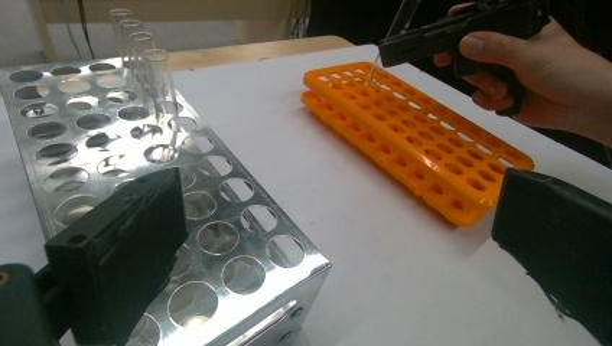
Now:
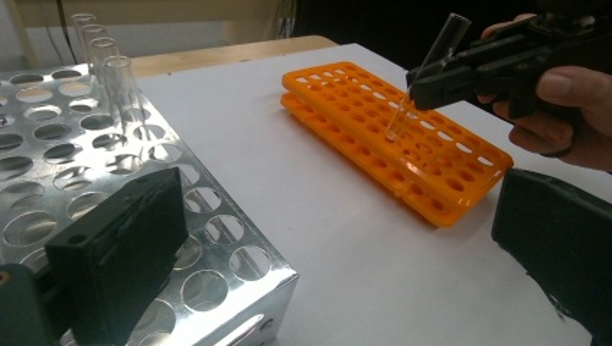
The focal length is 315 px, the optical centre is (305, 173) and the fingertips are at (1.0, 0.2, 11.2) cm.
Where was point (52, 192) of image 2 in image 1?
[96, 178]
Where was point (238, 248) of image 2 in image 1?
[273, 237]
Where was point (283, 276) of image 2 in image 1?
[316, 264]
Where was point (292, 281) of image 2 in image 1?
[325, 270]
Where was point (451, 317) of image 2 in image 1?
[471, 314]
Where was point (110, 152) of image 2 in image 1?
[146, 142]
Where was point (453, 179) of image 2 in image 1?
[475, 179]
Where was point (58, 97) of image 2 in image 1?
[96, 88]
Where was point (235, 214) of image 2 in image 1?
[269, 204]
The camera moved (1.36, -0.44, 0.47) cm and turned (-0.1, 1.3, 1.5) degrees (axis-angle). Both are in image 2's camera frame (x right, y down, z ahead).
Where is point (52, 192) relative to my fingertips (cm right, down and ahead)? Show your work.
Match in image 1: (96, 178)
Lens distortion: small
Corrected for the turn = (96, 178) rotated by (0.1, -1.3, -1.5) degrees = (86, 183)
Disparity in x = 86 - 52 = 34 px
Pixels from centre = 86 - 305 = -219 px
Depth = (focal length · move right - pixels from centre · move ahead) / disparity = (315 · 1.36 - (-219) · 0.47) / 34 = (428.4 - (-102.93)) / 34 = 531.33 / 34 = 15.6 cm
Right of the camera ≈ -12.7 cm
Down from the camera ≈ 1.0 cm
Offset = (right, down, depth) - fingertips = (-12.7, 1.0, 15.6) - (1.0, 0.2, 11.2) = (-13.7, 0.8, 4.4) cm
Is that point where the fingertips would close? no
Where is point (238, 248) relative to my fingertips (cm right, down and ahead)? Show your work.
Match in image 1: (273, 237)
Lens distortion: small
Corrected for the turn = (273, 237) rotated by (0.1, -1.3, -1.5) degrees = (267, 237)
Disparity in x = 267 - 238 = 29 px
Pixels from centre = 267 - 305 = -38 px
Depth = (focal length · move right - pixels from centre · move ahead) / disparity = (315 · 1.36 - (-38) · 0.47) / 29 = (428.4 - (-17.86)) / 29 = 446.26 / 29 = 15.4 cm
Right of the camera = (x - centre x) · depth / focal length = (238 - 305) · 15.4 / 315 = -3.3 cm
Down from the camera = (y - centre y) · depth / focal length = (248 - 173) · 15.4 / 315 = 3.7 cm
Offset = (right, down, depth) - fingertips = (-3.3, 3.7, 15.4) - (1.0, 0.2, 11.2) = (-4.3, 3.5, 4.2) cm
Is that point where the fingertips would close? no
